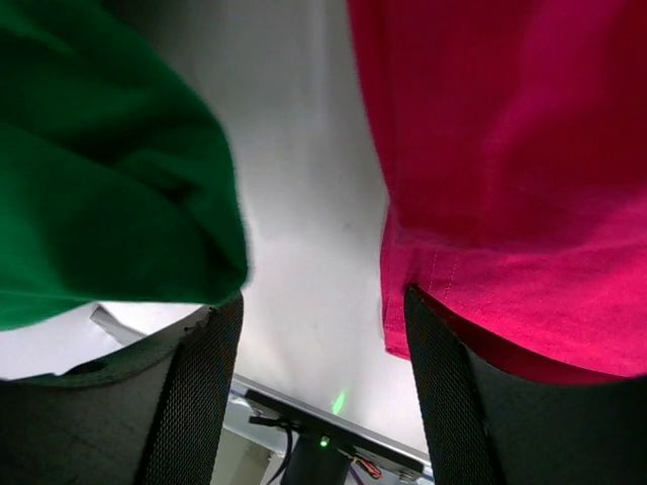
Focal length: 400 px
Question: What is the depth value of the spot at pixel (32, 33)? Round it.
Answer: 7 centimeters.

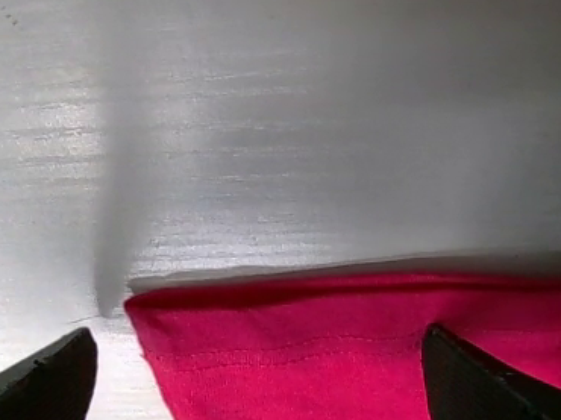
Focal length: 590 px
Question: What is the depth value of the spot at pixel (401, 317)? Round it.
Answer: 14 centimeters.

